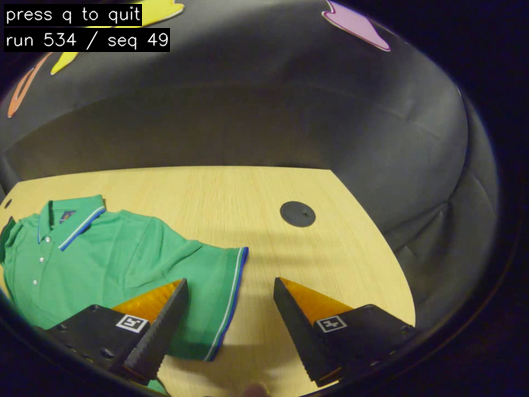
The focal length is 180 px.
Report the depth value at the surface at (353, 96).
Somewhere near 9.1 inches.
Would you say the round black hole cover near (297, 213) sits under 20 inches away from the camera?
Yes
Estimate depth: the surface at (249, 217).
The surface at (249, 217) sits about 9.0 inches away.
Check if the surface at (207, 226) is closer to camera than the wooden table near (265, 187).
Yes
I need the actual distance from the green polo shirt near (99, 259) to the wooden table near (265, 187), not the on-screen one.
Estimated: 10.7 inches.
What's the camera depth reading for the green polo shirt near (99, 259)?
4.9 inches.
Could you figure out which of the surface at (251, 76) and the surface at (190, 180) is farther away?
It's the surface at (190, 180).
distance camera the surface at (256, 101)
It's 9.3 inches away.
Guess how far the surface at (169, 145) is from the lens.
It's 10.7 inches away.
